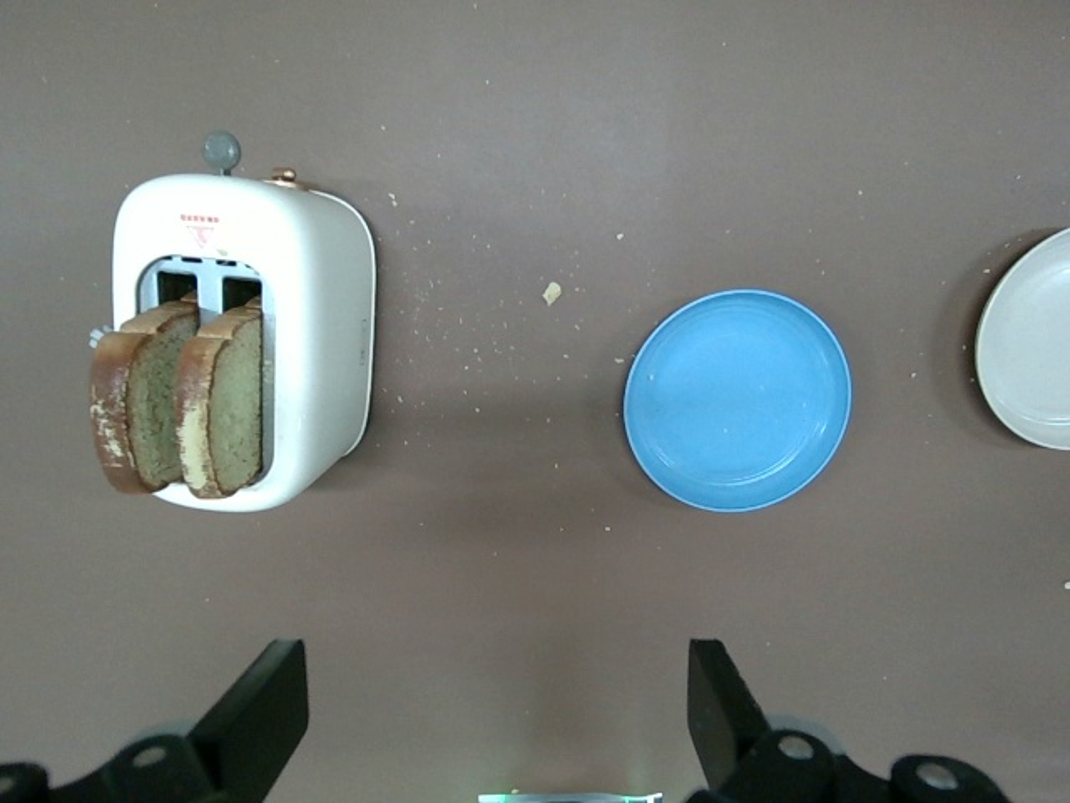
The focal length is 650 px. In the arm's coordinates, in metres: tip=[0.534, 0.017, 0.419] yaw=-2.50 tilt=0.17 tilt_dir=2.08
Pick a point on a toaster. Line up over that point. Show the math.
Toaster: pixel (228, 238)
Spot straight below the gripper: (538, 357)
Error right in the image ≈ -0.187 m
Error up in the image ≈ 0.106 m
Image right, in the arm's axes = (cos(yaw), sin(yaw)) = (cos(-2.50), sin(-2.50)) = (-0.801, -0.598)
Image up, in the arm's axes = (-sin(yaw), cos(yaw)) = (0.598, -0.801)
Move = error right × image right + error up × image up = -0.187 × (-0.801, -0.598) + 0.106 × (0.598, -0.801) = (0.213, 0.027) m
Target = tip + move = (0.534, 0.017) + (0.213, 0.027) = (0.747, 0.044) m
Distance to move = √(0.213² + 0.027²) = 0.215 m
Already lined up (within 0.02 m)? 0.215 ≥ 0.02, so no
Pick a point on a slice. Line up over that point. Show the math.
Slice: pixel (218, 393)
Spot straight below the gripper: (538, 357)
Error right in the image ≈ -0.175 m
Error up in the image ≈ 0.022 m, after correcting for the viewing angle (in raw pixels, the point is below the landing spot)
Image right, in the arm's axes = (cos(yaw), sin(yaw)) = (cos(-2.50), sin(-2.50)) = (-0.801, -0.598)
Image up, in the arm's axes = (-sin(yaw), cos(yaw)) = (0.598, -0.801)
Move = error right × image right + error up × image up = -0.175 × (-0.801, -0.598) + 0.022 × (0.598, -0.801) = (0.153, 0.087) m
Target = tip + move = (0.534, 0.017) + (0.153, 0.087) = (0.687, 0.104) m
Distance to move = √(0.153² + 0.087²) = 0.176 m
Already lined up (within 0.02 m)? 0.176 ≥ 0.02, so no
